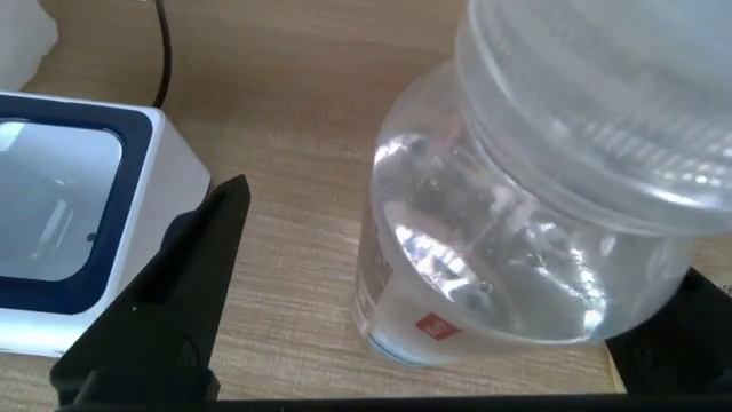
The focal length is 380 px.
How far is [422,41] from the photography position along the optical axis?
11.45 inches

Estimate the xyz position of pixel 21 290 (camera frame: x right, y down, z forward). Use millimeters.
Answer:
(-134, 33, 144)

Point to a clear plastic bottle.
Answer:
(492, 263)

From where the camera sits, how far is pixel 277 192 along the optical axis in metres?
0.23

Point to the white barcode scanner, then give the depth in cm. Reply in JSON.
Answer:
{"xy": [58, 218], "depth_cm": 15.7}

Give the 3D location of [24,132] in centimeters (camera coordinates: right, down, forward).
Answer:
(-15.3, -3.2, 16.7)

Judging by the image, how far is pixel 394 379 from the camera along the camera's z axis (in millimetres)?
191

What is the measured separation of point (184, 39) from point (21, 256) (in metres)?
0.19

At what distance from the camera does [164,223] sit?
0.573 ft

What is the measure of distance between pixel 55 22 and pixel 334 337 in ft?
1.00

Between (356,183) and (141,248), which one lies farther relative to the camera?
(356,183)

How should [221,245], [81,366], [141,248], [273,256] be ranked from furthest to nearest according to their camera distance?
[273,256] → [141,248] → [221,245] → [81,366]

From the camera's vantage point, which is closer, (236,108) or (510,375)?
(510,375)

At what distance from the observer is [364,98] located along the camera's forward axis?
0.869ft

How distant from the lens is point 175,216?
0.18m

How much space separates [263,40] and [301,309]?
20.1 centimetres

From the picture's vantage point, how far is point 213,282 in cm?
9.3

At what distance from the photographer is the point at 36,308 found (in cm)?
14.2

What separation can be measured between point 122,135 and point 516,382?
0.733 ft
